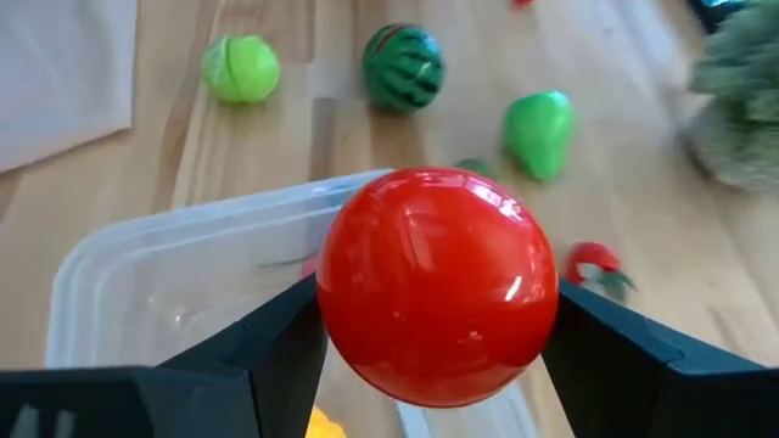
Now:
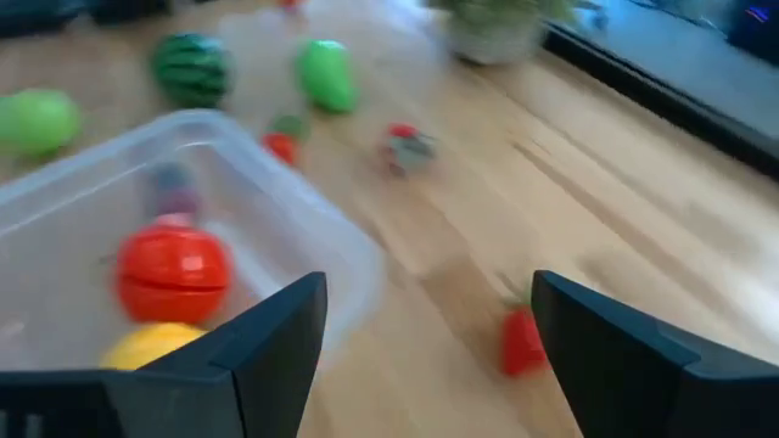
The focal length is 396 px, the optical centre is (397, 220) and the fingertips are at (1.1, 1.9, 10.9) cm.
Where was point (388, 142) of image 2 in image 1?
[579, 270]
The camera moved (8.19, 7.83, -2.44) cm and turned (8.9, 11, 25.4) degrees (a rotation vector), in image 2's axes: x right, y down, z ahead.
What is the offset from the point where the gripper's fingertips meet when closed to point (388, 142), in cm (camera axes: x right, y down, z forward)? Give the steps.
In image 1: (579, 270)
Lens distortion: small
Corrected for the turn = (579, 270) rotated by (-8.9, -11, -25.4) degrees = (514, 263)
Shift in x = 514 - 388 = 126 px
Pixels from centre = 514 - 397 = 117 px
Depth = (focal length × move right - pixels from centre × move ahead) / shift = (396 × 8.19 - 117 × (-2.44)) / 126 = (3243.24 - (-285.48)) / 126 = 3528.72 / 126 = 28.0 cm
Right of the camera = (x - centre x) × depth / focal length = (388 - 397) × 28.0 / 396 = -0.6 cm
Down from the camera = (y - centre y) × depth / focal length = (142 - 220) × 28.0 / 396 = -5.5 cm
Offset = (right, down, depth) - fingertips = (-0.6, -5.5, 28.0) - (1.1, 1.9, 10.9) = (-1.7, -7.4, 17.1) cm
Would closing now pinch that exact spot? no
